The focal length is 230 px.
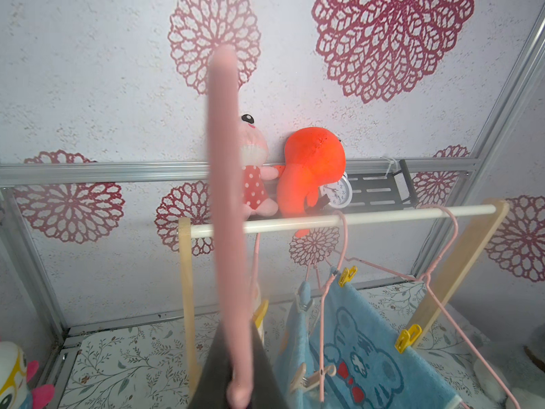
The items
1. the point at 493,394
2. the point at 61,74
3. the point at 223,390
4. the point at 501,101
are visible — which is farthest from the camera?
the point at 501,101

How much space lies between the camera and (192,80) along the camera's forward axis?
1.360 feet

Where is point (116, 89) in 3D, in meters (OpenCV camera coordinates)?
(-0.282, -0.194, 0.375)

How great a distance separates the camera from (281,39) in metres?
0.440

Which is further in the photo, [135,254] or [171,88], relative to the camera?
[135,254]

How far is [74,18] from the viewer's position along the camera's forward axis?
1.044ft

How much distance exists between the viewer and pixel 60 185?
15.65 inches

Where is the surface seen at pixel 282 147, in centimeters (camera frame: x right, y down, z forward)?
(1.8, -12.6, 54.2)

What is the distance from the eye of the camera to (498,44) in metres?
0.619

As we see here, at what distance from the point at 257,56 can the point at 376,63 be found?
273 mm

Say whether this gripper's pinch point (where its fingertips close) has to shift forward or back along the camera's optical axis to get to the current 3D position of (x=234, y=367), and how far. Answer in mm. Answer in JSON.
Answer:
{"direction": "back", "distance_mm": 30}

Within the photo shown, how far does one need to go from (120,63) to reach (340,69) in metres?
0.433

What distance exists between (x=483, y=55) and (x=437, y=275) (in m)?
0.531

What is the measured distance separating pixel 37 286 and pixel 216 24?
64.5 centimetres

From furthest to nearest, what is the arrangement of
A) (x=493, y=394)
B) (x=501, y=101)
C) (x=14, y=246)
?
(x=501, y=101) → (x=493, y=394) → (x=14, y=246)

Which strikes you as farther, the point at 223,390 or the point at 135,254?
the point at 135,254

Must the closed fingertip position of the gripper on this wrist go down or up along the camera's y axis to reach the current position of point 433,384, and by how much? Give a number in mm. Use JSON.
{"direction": "down", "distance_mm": 187}

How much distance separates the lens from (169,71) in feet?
1.295

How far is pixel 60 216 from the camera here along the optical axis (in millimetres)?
420

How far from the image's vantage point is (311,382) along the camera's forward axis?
6.7 cm

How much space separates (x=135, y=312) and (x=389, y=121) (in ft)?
2.706

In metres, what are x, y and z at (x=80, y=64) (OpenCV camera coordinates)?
(-0.325, -0.222, 0.343)

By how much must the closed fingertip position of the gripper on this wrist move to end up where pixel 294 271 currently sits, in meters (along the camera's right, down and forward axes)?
(0.077, 0.153, 0.659)

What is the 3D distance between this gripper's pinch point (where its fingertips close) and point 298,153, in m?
0.402

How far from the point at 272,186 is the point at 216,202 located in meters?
0.421

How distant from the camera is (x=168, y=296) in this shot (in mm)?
609
